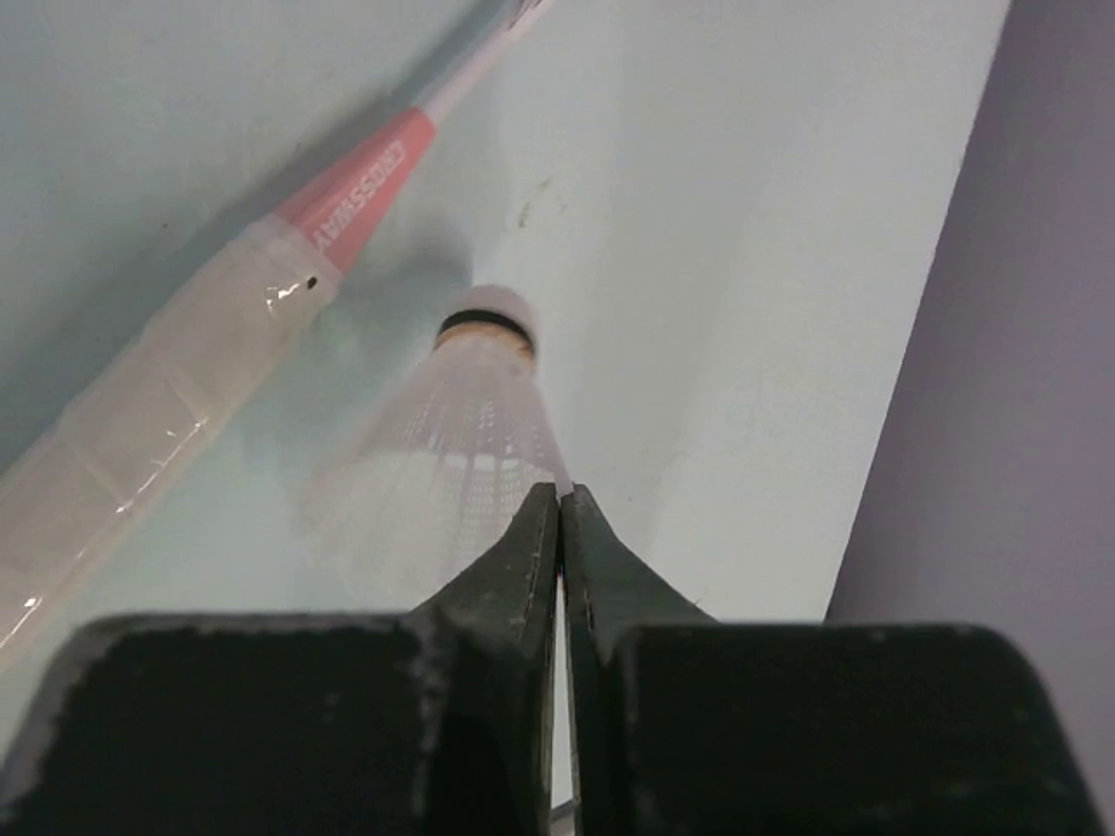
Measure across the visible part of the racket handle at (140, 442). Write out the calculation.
True size ≈ 2.7 cm
Edge pixels: (84, 390), (176, 475)
Size in the image = √((176 − 84)² + (475 − 390)²) = 125 px
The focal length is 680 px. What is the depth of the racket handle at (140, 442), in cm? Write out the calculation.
Depth = focal length × true size / size in the image = 680 × 2.7 / 125 = 14.7 cm
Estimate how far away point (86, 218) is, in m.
0.144
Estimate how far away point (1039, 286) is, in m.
0.382
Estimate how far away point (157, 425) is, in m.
0.148
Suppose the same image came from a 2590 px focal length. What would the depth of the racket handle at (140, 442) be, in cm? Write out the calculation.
Depth = focal length × true size / size in the image = 2590 × 2.7 / 125 = 55.9 cm
